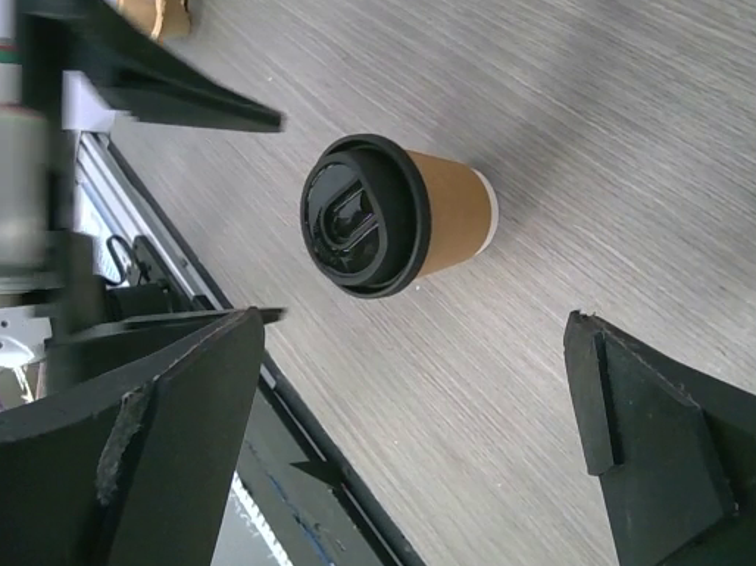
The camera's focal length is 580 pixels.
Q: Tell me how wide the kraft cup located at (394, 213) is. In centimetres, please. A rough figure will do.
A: Roughly 11 centimetres.
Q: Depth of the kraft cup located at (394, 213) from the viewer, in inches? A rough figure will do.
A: Around 11 inches.
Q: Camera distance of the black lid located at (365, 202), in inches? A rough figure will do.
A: Somewhere near 12 inches.
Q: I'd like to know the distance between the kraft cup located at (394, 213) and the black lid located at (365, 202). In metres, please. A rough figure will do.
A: Straight line: 0.02 metres.
